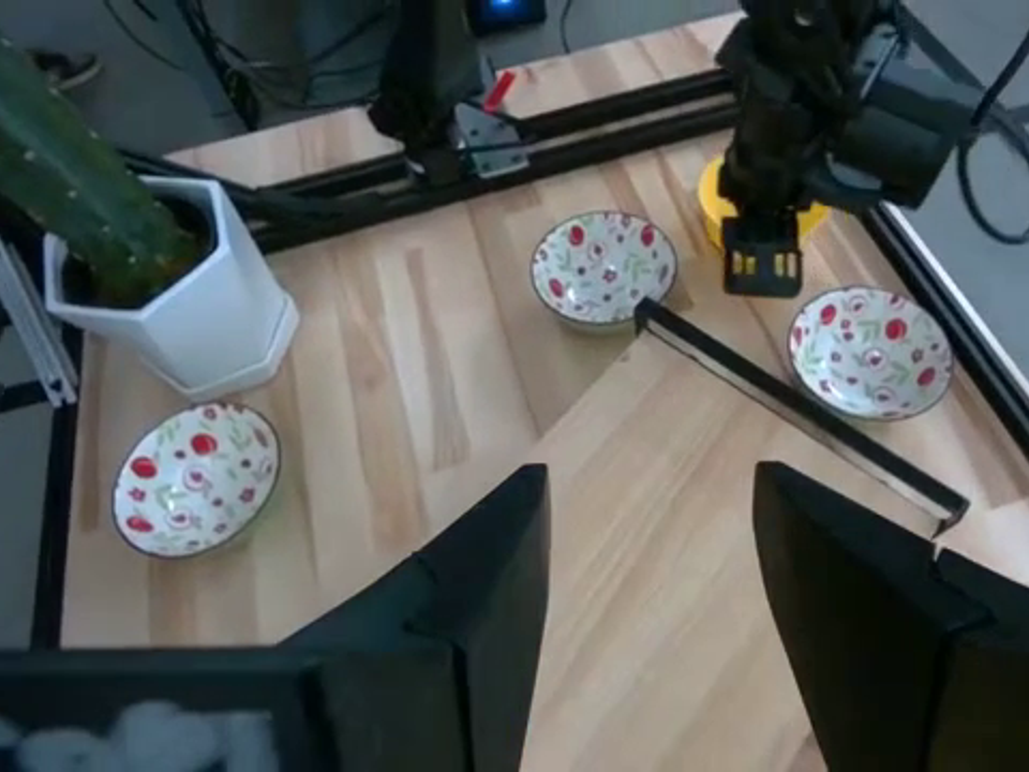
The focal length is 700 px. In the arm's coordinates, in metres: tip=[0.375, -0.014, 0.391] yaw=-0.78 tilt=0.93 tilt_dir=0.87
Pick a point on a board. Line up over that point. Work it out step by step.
Board: at (774, 425)
Where the gripper would land: (683, 720)
Error right in the image ≈ 0.060 m
Error up in the image ≈ 0.151 m
Image right, in the arm's axes = (cos(yaw), sin(yaw)) = (cos(-0.78), sin(-0.78)) = (0.711, -0.703)
Image up, in the arm's axes = (-sin(yaw), cos(yaw)) = (0.703, 0.711)
Move = error right × image right + error up × image up = 0.060 × (0.711, -0.703) + 0.151 × (0.703, 0.711) = (0.149, 0.065) m
New position = tip + move = (0.375, -0.014) + (0.149, 0.065) = (0.524, 0.051) m
Distance to move = √(0.149² + 0.065²) = 0.163 m
Lined up to begin with (within 0.02 m)? 0.163 ≥ 0.02, so no
